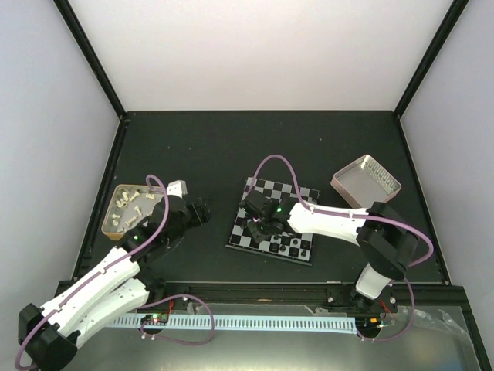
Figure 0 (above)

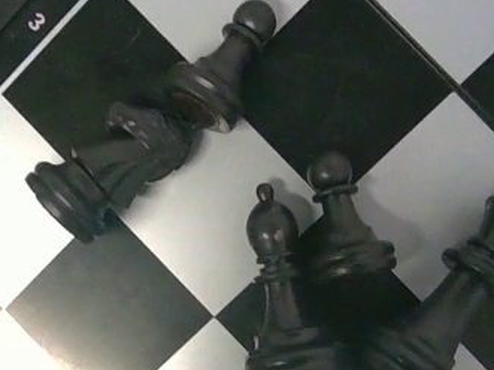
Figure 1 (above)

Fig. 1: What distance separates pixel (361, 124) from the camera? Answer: about 116 millimeters
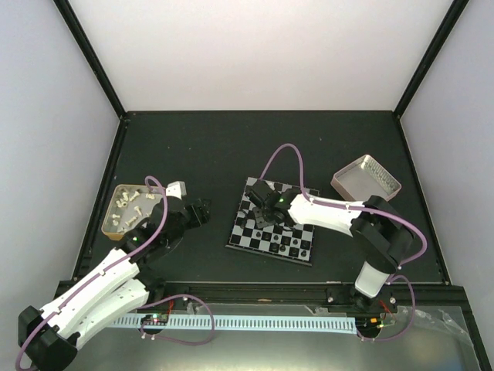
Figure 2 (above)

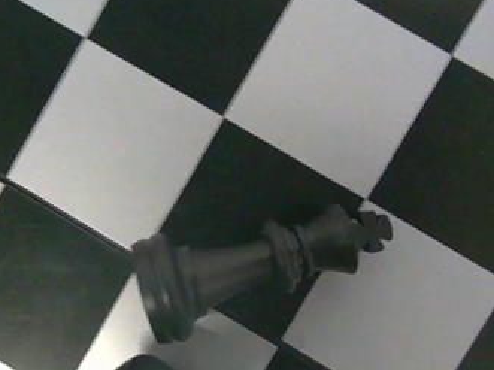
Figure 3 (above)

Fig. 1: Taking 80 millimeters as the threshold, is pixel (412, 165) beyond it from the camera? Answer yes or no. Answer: yes
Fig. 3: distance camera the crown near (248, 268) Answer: about 100 millimeters
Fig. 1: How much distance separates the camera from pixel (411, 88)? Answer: about 116 millimeters
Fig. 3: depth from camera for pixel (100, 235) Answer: about 113 millimeters
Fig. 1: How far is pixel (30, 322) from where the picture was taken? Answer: about 117 millimeters
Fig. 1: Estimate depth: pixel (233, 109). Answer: about 107 millimeters
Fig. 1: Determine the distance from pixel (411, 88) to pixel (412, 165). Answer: about 15 millimeters
